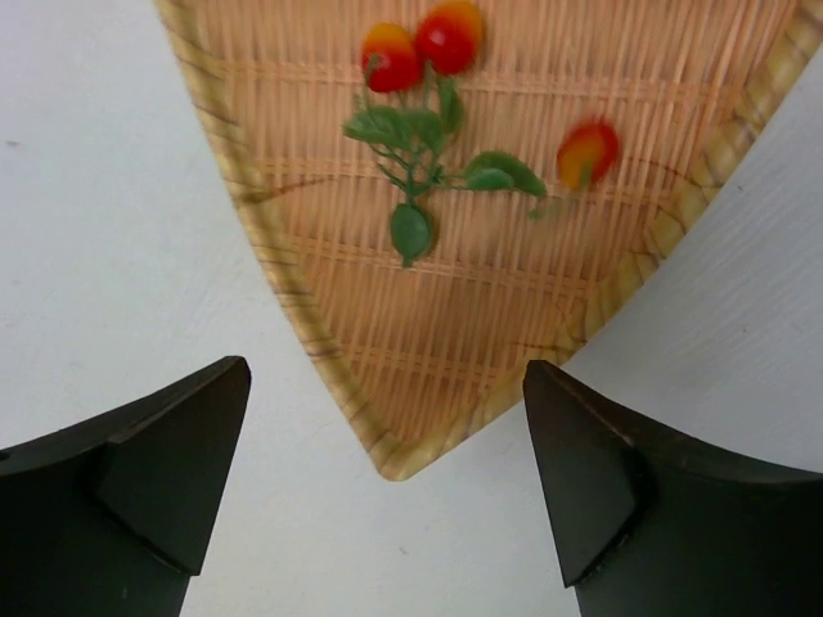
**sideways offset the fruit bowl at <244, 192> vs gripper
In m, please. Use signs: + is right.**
-0.063

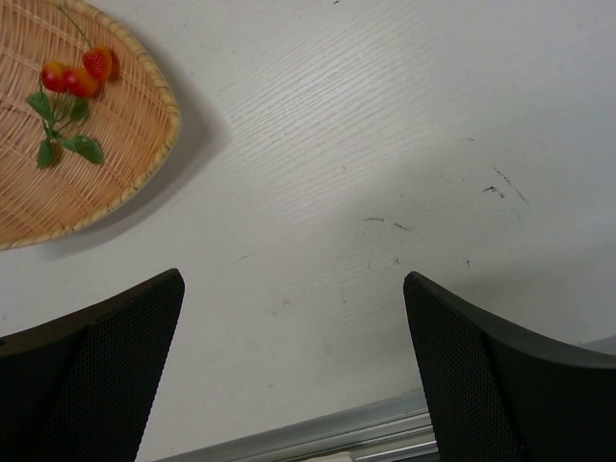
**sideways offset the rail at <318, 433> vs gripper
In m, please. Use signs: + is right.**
0.015

